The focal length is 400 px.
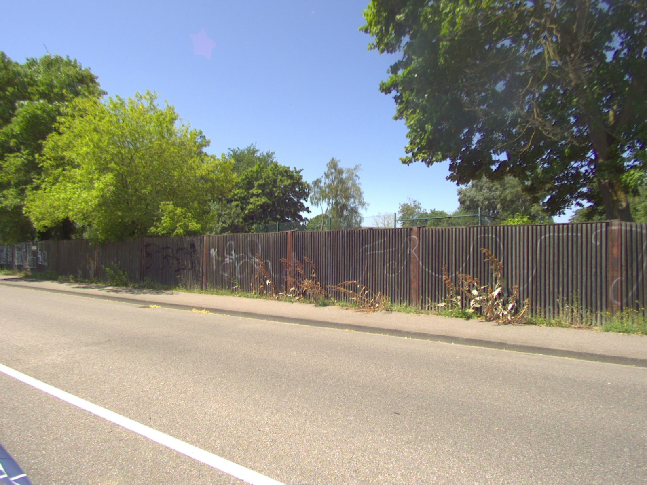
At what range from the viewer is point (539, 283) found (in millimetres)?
8756

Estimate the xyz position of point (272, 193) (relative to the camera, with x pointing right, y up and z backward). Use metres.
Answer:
(-8.67, 8.00, -67.44)

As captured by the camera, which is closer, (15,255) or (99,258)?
(99,258)

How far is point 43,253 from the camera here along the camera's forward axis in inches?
869

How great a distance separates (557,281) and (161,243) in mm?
13677

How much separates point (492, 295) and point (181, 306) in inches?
320

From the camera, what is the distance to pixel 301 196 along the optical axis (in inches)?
2678

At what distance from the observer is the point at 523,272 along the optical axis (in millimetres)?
8889

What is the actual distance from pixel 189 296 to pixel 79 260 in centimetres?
1023

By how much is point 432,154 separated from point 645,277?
9250 millimetres

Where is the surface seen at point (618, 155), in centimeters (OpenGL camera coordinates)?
(1028, 296, -1459)

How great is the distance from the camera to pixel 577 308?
27.2 ft

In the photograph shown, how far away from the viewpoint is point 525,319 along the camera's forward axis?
8459 millimetres

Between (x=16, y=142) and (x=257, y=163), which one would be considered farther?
(x=257, y=163)

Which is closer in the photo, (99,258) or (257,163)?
(99,258)

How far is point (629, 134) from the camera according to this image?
14082 millimetres

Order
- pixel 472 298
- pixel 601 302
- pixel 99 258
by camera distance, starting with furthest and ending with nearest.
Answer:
pixel 99 258 → pixel 472 298 → pixel 601 302

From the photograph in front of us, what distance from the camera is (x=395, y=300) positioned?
1048cm

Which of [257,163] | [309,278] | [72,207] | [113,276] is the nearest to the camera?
[309,278]

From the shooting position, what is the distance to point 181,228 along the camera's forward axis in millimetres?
14949

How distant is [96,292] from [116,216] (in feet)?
9.70

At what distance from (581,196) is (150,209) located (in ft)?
63.1

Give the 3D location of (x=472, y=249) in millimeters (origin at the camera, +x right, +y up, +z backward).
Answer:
(3426, -156, -9494)
